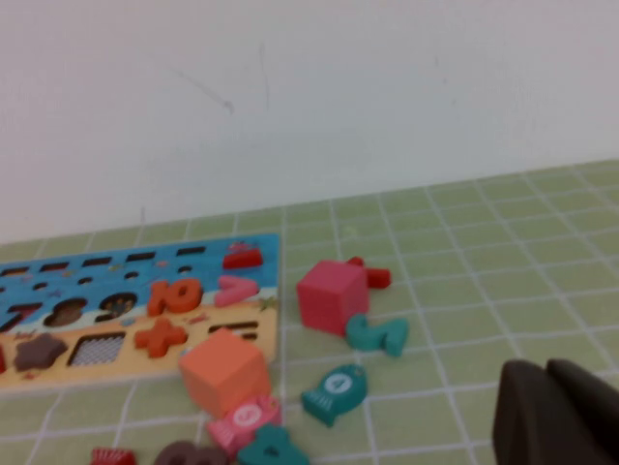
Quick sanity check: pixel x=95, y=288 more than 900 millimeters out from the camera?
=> no
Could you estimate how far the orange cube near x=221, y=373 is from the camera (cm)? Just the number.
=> 33
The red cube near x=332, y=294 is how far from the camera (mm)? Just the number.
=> 389
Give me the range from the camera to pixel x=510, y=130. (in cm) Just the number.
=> 61
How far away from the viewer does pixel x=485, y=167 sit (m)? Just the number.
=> 0.62
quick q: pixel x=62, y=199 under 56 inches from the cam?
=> yes
